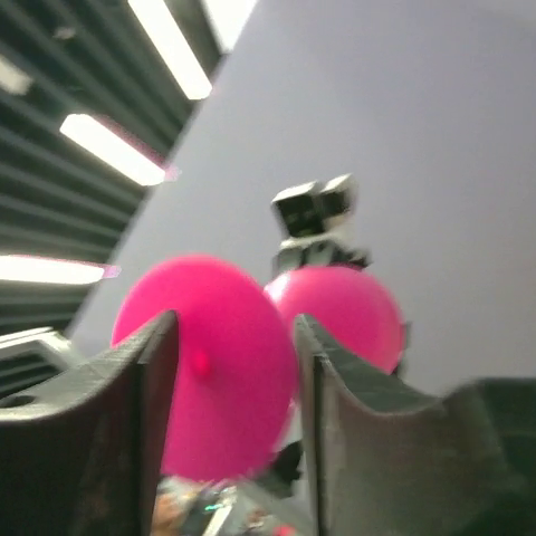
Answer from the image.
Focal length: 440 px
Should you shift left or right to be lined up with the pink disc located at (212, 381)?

Left

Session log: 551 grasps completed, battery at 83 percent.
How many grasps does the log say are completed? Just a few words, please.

551 grasps

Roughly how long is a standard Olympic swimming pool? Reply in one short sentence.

An Olympic swimming pool is 50 metres long.

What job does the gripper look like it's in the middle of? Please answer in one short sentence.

It seems to be gripping or reaching for a round pink object.

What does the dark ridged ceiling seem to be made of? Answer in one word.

Metal

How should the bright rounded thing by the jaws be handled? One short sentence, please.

Close the jaws gently and evenly on both sides so it isn't squashed or dropped.

